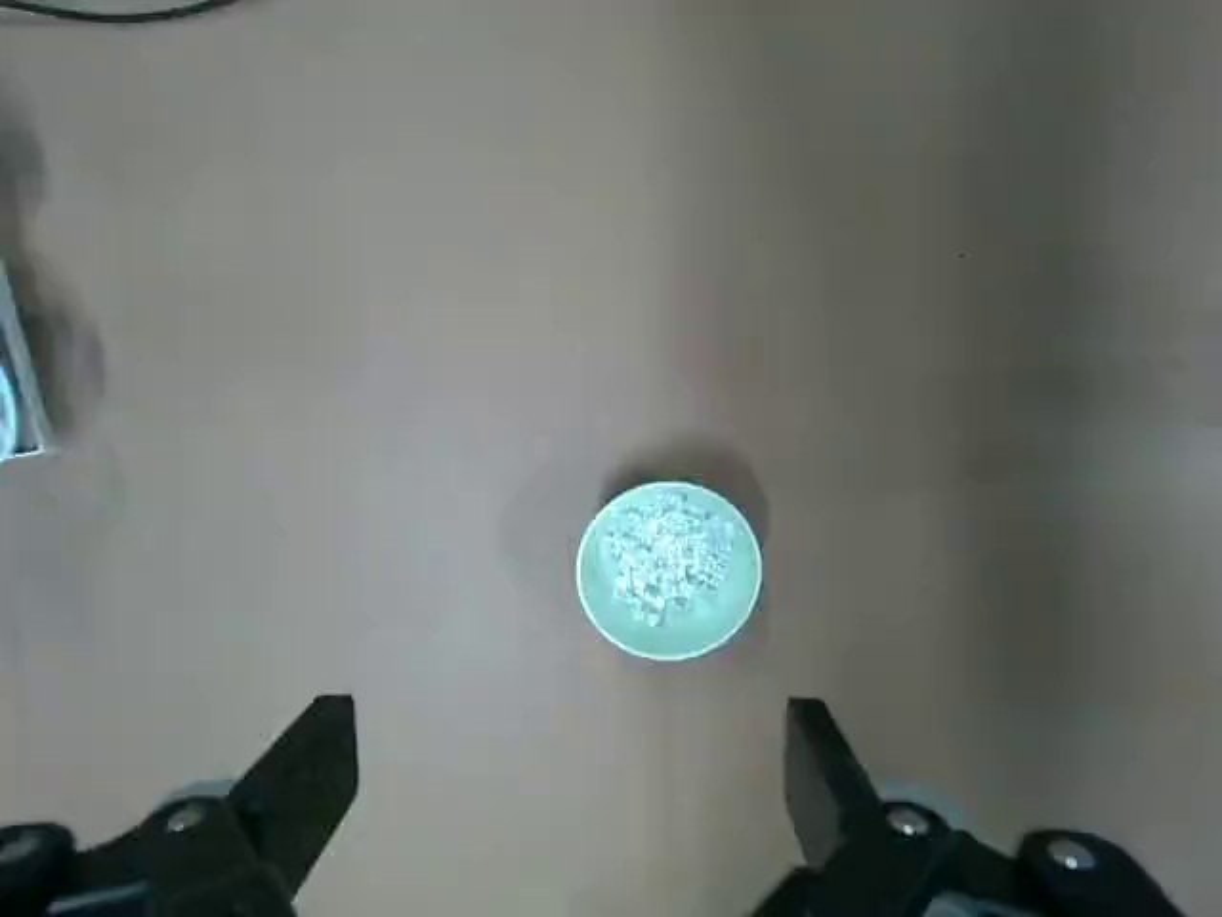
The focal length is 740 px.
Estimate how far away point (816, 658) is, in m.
0.601
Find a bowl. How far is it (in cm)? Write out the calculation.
Location: (671, 572)
Edge pixels: (575, 571), (762, 571)
Apparent span = 762 - 575 = 187 px
Actual span ≈ 13.8 cm
Depth = focal length * actual span / apparent span = 740 * 13.8 / 187 = 54.6 cm
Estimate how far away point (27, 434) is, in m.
0.565
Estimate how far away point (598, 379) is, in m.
0.569
